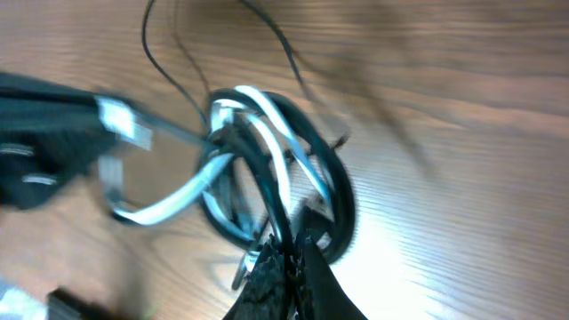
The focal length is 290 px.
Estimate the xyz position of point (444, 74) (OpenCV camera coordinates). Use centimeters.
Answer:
(14.3, -7.4, 25.1)

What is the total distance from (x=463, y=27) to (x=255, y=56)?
20.3 cm

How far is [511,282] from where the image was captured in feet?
0.804

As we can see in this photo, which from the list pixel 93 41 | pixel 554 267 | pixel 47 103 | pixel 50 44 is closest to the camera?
pixel 47 103

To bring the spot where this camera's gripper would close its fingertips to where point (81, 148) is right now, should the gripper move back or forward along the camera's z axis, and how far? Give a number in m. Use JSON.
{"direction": "forward", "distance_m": 0.079}

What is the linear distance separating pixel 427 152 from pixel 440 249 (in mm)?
91

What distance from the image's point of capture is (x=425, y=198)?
267mm

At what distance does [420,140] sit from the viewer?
0.264 metres

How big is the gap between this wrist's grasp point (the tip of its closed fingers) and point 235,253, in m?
0.292

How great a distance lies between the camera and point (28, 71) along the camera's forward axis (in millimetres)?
527

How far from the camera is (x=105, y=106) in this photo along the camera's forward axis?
0.170m

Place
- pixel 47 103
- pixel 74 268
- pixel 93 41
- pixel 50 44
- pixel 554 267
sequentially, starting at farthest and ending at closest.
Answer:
pixel 74 268 > pixel 50 44 > pixel 93 41 > pixel 554 267 > pixel 47 103

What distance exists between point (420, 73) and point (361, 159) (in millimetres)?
95

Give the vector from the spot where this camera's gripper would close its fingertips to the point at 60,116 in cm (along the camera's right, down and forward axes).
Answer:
(-12.0, -5.8, 6.1)

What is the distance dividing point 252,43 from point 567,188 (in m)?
0.317

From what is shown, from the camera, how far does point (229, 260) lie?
372 mm

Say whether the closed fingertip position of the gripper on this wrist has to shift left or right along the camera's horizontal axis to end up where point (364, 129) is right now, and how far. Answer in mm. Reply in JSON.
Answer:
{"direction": "right", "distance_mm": 81}

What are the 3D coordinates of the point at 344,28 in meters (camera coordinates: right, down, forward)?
(0.062, -0.128, 0.283)

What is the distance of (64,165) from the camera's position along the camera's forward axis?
172 mm

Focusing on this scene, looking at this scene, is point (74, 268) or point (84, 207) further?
point (74, 268)

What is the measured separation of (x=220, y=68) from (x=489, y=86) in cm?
27.5

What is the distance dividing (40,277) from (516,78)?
827 mm

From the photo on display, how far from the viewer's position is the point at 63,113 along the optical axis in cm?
15.7

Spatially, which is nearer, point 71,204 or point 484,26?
point 484,26

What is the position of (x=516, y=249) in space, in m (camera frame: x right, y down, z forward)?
(0.198, 0.077, 0.241)

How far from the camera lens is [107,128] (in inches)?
6.80

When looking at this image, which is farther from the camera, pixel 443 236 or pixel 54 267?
pixel 54 267
